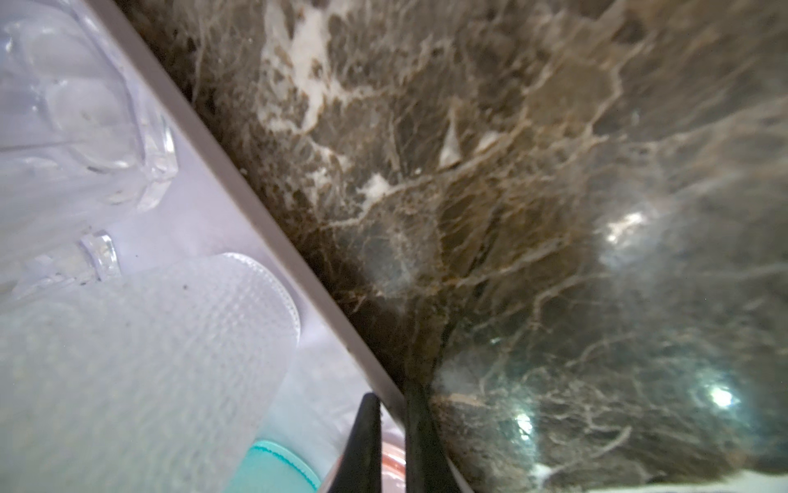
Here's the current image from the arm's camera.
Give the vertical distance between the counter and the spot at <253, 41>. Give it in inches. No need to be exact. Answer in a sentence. Its height is 0 inches.
